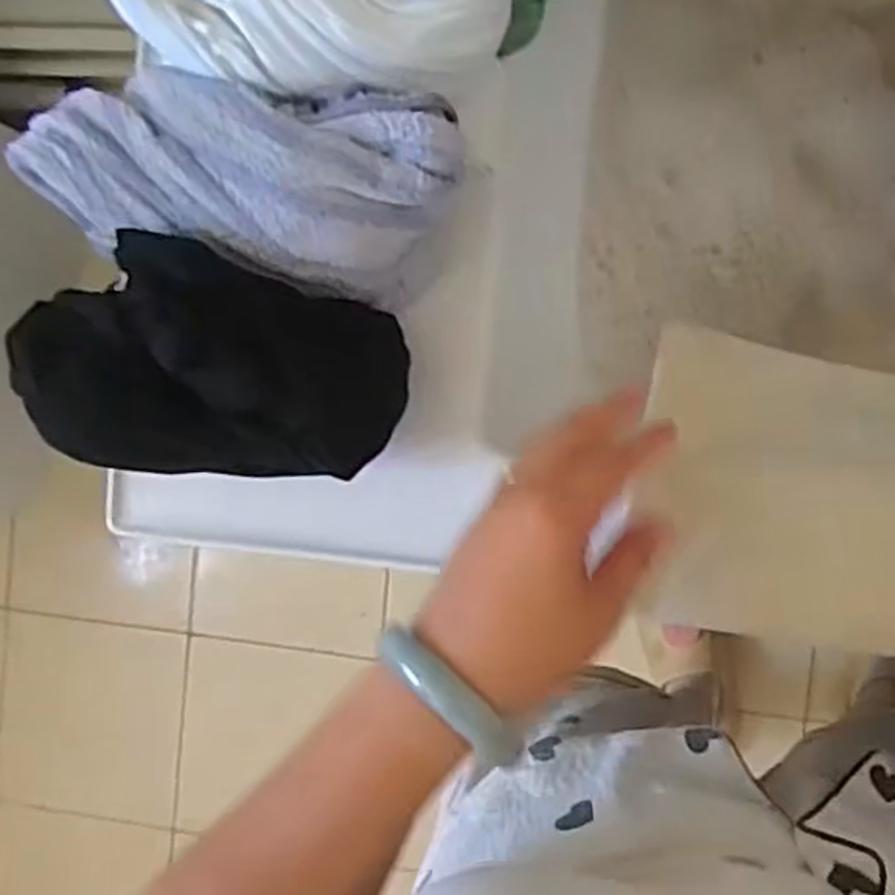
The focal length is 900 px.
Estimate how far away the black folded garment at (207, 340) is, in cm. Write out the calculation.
Endpoints: (5, 337), (409, 379)
Real size ≈ 17.7 cm
Size in the image = √((409 − 5)² + (379 − 337)²) = 406 px
Depth = focal length × real size / size in the image = 900 × 17.7 / 406 = 39.2 cm
